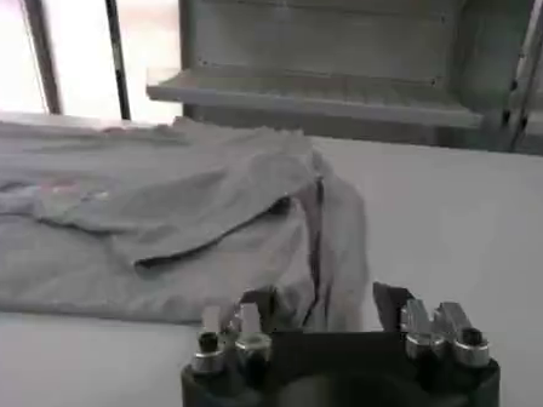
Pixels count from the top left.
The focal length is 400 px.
From where the picture was taken, pixel <331, 12> is about 1.304 m away.
The straight-line distance between pixel <33, 292> and pixel <331, 12> is 1.296 m.
The extra depth of pixel <313, 56> over pixel <115, 308> is 1.134 m.
Seen from the camera, pixel <144, 342> lies at a depth of 0.213 m.
Pixel <33, 292> appears at a camera distance of 0.248 m.
